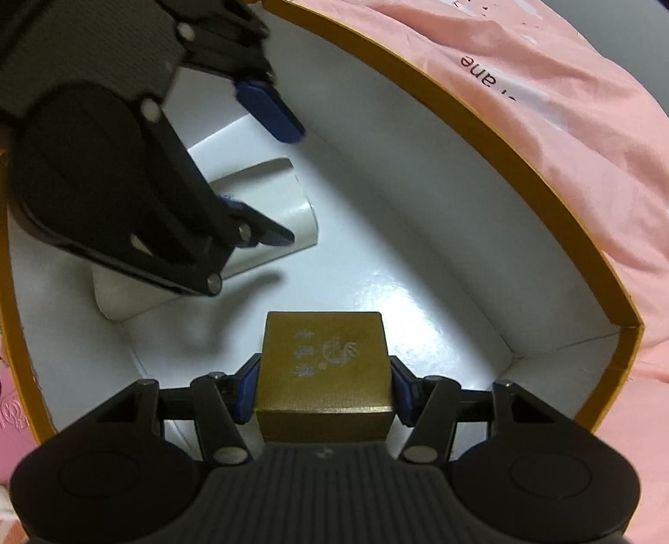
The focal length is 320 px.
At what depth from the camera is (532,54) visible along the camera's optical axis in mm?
279

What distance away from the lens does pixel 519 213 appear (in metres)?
0.129

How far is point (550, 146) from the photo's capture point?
0.746 feet

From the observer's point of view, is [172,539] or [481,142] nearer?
[172,539]

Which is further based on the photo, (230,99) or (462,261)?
(230,99)

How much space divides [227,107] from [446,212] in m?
0.186

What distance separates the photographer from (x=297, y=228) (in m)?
0.198

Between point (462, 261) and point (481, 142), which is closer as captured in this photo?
point (481, 142)

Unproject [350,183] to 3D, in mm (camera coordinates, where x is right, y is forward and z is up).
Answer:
(12, 229, 63)

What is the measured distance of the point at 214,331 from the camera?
0.638 ft

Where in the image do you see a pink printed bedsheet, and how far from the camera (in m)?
(548, 80), 0.284 m

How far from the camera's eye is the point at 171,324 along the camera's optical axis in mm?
194

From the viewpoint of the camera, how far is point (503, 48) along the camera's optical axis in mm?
294

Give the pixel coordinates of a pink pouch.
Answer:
(4,417)

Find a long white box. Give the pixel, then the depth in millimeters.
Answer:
(285, 201), 196 millimeters

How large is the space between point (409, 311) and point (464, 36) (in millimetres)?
352

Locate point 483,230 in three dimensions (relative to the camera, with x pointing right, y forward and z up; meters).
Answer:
(0.077, 0.157, 0.022)

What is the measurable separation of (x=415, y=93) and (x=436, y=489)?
6.01 inches

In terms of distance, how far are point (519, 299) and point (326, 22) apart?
18.7 centimetres

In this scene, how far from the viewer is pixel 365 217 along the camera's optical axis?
222 millimetres
